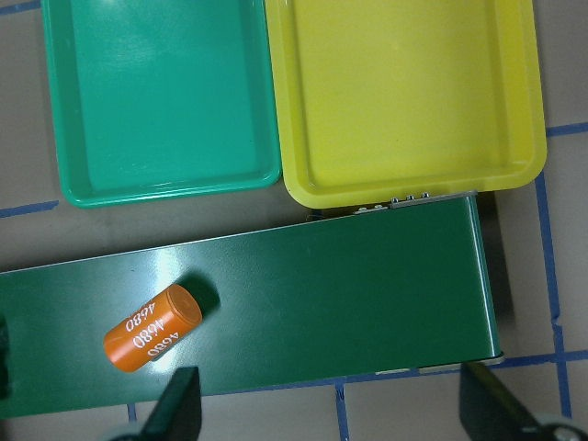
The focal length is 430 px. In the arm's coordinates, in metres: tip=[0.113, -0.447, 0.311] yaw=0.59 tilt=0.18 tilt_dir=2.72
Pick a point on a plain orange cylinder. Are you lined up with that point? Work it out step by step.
Plain orange cylinder: at (153, 328)
Where the gripper would land: (335, 292)
Offset right in the image ≈ -0.169 m
Offset up in the image ≈ -0.028 m
Image right, in the arm's axes = (cos(yaw), sin(yaw)) = (cos(0.59), sin(0.59)) = (0.831, 0.556)
Image up, in the arm's axes = (-sin(yaw), cos(yaw)) = (-0.556, 0.831)
Move = offset right × image right + offset up × image up = -0.169 × (0.831, 0.556) + (-0.028) × (-0.556, 0.831) = (-0.125, -0.117) m
Target = tip + move = (0.113, -0.447) + (-0.125, -0.117) = (-0.012, -0.564) m
Distance to move = √((-0.125)² + (-0.117)²) = 0.171 m
Lined up (within 0.02 m)? 0.171 ≥ 0.02, so no
